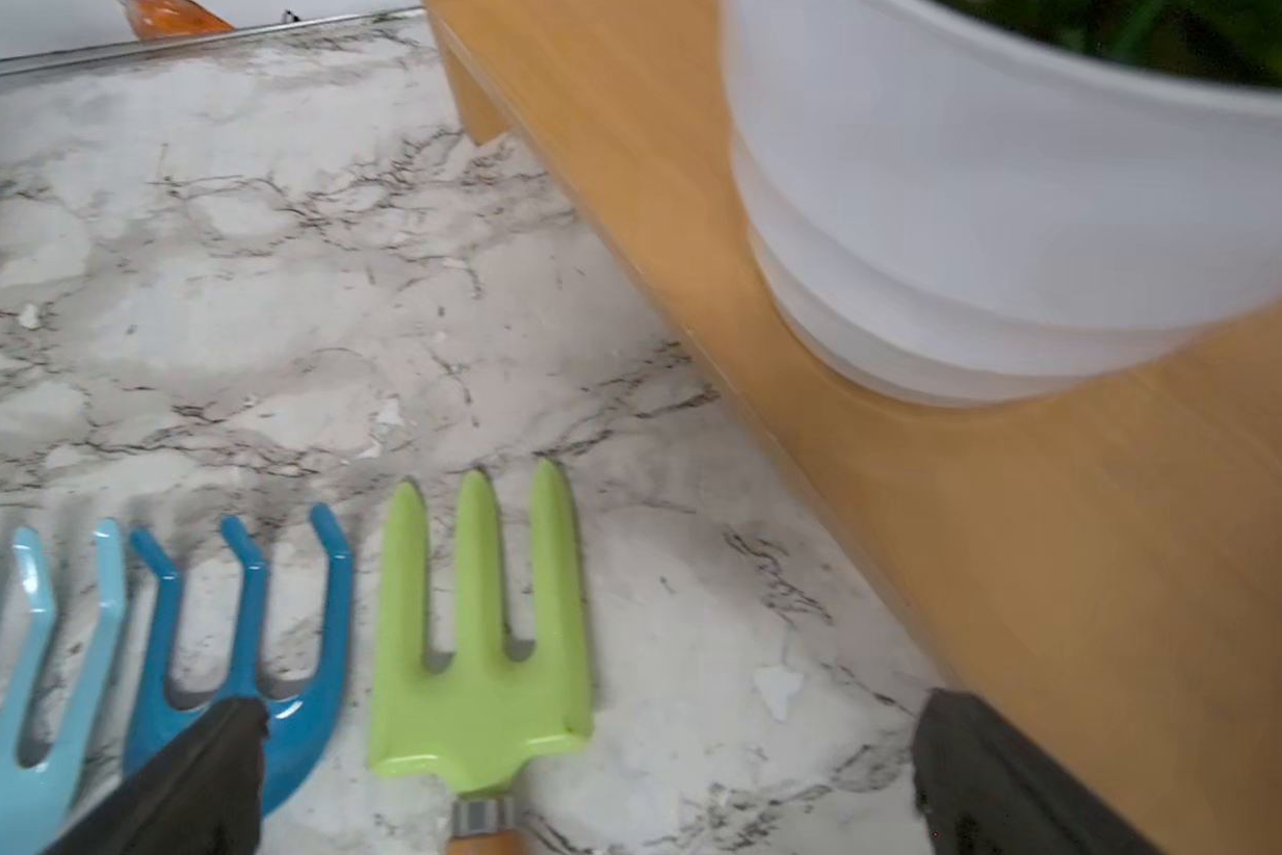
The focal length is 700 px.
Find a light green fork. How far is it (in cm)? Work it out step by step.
Pixel: (483, 715)
Endpoints: (371, 716), (592, 716)
Apparent span = 592 − 371 = 221 px
Real span ≈ 6.9 cm
Distance = focal length × real span ÷ apparent span = 700 × 6.9 ÷ 221 = 21.9 cm
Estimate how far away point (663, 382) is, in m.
0.27
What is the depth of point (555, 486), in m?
0.25
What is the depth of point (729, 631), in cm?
23.0
